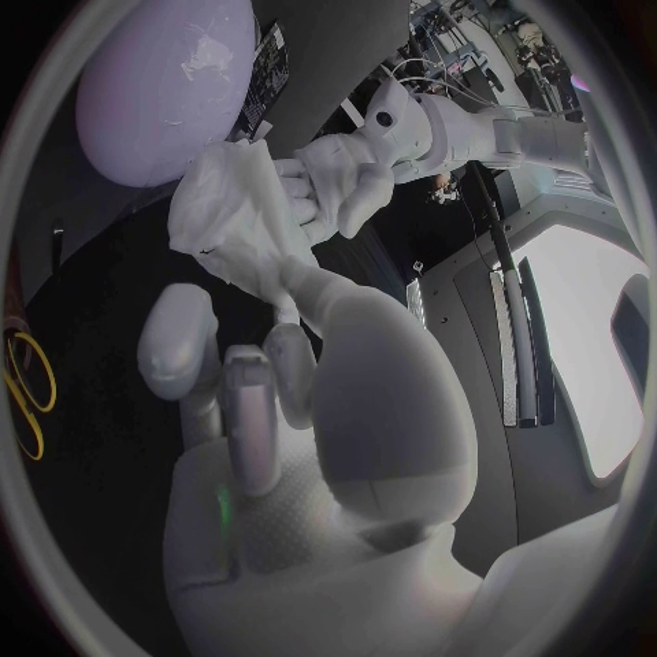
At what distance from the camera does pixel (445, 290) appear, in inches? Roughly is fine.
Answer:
Maybe 78 inches.
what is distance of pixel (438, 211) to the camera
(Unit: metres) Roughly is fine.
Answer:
Maybe 2.09 metres.
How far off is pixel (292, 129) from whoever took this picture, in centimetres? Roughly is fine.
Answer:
41 centimetres or so.
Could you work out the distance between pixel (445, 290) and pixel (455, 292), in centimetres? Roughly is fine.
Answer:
14 centimetres
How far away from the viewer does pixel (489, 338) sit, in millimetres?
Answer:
Roughly 1242 millimetres.
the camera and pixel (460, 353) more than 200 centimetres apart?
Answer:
no
